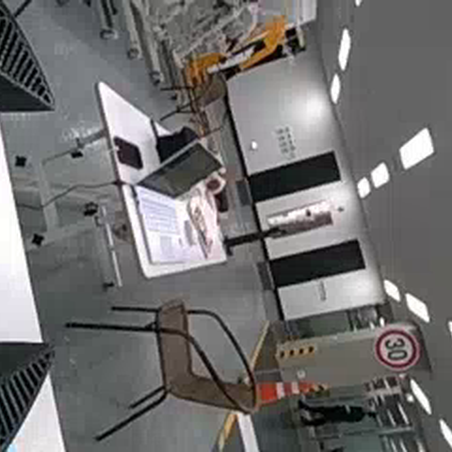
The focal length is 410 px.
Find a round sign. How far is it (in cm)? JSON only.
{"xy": [396, 343], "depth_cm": 440.0}
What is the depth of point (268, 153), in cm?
903.9
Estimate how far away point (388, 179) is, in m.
6.648
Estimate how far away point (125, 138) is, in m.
1.269
